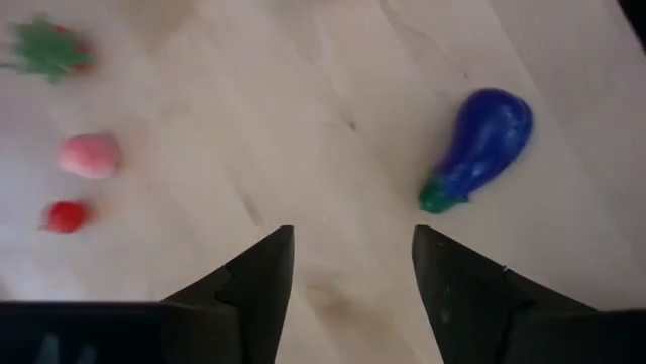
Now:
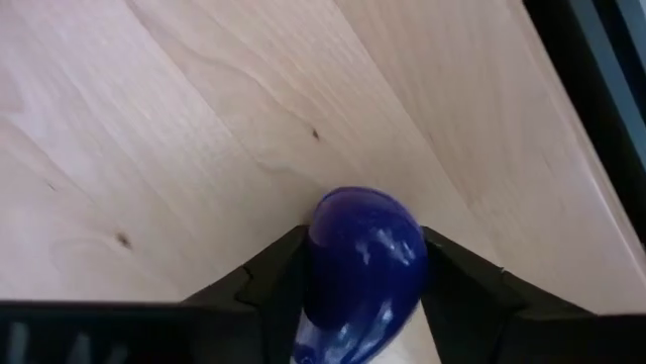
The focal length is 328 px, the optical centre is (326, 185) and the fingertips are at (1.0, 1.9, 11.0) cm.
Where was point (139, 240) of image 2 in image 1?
[360, 127]
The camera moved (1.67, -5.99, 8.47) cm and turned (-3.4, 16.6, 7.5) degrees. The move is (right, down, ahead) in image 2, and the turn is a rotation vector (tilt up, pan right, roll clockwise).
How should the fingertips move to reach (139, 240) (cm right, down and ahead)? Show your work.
In image 1: (360, 127)
Lens distortion: small
Corrected for the turn = (360, 127) rotated by (3.4, -16.6, -7.5) degrees = (255, 108)
Parallax in y = 108 − 240 = -132 px
Pixels from centre = 108 − 185 = -77 px
Depth = (focal length × move down − pixels from centre × move ahead) / parallax = (328 × (-5.99) − (-77) × 8.47) / (-132) = (-1964.72 − (-652.19)) / (-132) = -1312.53 / (-132) = 9.9 cm
Right of the camera = (x − centre x) × depth / focal length = (139 − 326) × 9.9 / 328 = -5.6 cm
Down from the camera = (y − centre y) × depth / focal length = (240 − 185) × 9.9 / 328 = 1.7 cm
From the fingertips = (right, down, depth) − fingertips = (-5.6, 1.7, 9.9) − (1.0, 1.9, 11.0) = (-6.6, -0.2, -1.1) cm
If I closed now, would that point be between the fingertips? no
